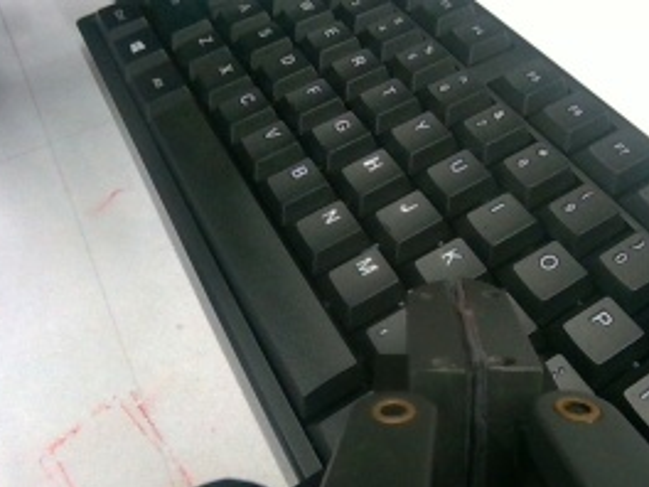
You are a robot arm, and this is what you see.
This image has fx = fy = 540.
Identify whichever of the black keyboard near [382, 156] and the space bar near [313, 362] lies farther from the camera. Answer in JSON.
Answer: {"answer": "black keyboard"}
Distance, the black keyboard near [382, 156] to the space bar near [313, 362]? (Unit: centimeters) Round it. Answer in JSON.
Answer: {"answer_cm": 6}
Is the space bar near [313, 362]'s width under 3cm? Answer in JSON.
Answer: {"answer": true}
